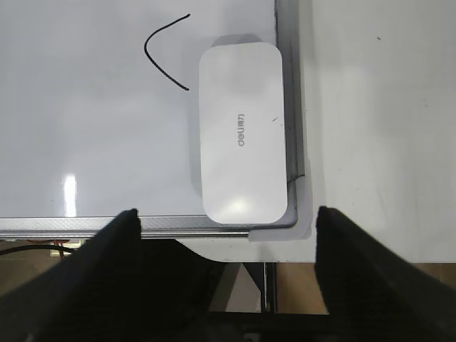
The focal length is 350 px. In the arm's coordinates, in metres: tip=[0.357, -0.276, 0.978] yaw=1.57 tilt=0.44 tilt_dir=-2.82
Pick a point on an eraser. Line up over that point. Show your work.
Eraser: at (244, 154)
Going straight down, the gripper lands at: (249, 192)
Offset right in the image ≈ -0.002 m
Offset up in the image ≈ 0.027 m
Image right, in the arm's axes = (cos(yaw), sin(yaw)) = (cos(1.57), sin(1.57)) = (0.001, 1.000)
Image up, in the arm's axes = (-sin(yaw), cos(yaw)) = (-1.000, 0.001)
Move = offset right × image right + offset up × image up = -0.002 × (0.001, 1.000) + 0.027 × (-1.000, 0.001) = (-0.027, -0.002) m
New position = tip + move = (0.357, -0.276) + (-0.027, -0.002) = (0.330, -0.278) m
Length of the move = √((-0.027)² + (-0.002)²) = 0.027 m
Lined up before the move (within 0.02 m)? 0.027 ≥ 0.02, so no
